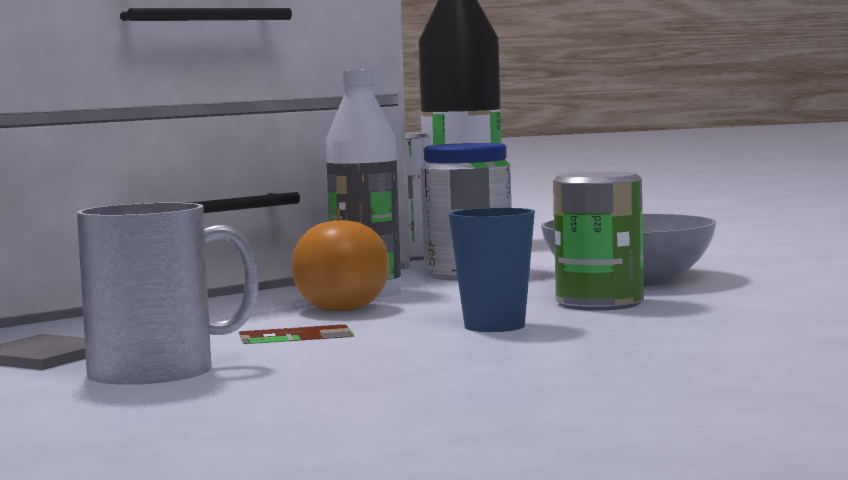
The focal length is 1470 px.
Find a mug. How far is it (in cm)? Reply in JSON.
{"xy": [152, 291], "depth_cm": 97.9}
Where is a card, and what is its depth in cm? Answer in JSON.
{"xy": [295, 334], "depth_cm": 114.6}
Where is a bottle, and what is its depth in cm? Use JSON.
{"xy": [365, 168], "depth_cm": 130.2}
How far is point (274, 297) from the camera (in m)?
1.340
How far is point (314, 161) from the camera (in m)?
1.402
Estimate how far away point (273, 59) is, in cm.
136.4
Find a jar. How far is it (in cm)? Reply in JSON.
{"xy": [458, 189], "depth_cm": 138.9}
